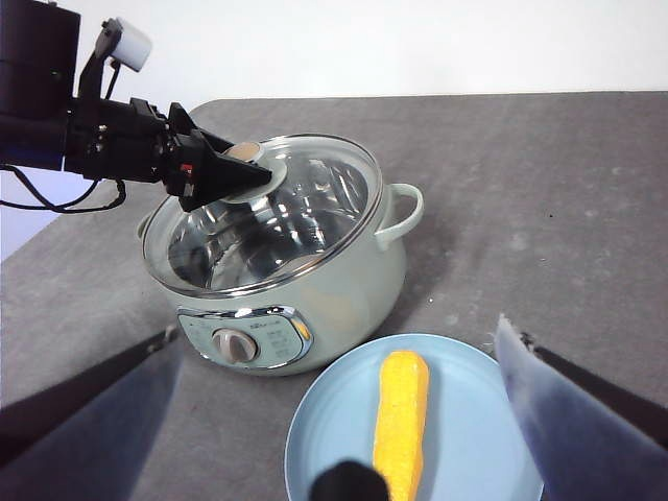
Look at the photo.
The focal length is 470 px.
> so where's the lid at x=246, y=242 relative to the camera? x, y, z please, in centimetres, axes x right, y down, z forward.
(-11.4, -0.8, 55.9)
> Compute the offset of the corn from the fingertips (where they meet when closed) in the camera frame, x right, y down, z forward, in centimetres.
(5.2, 7.6, 25.8)
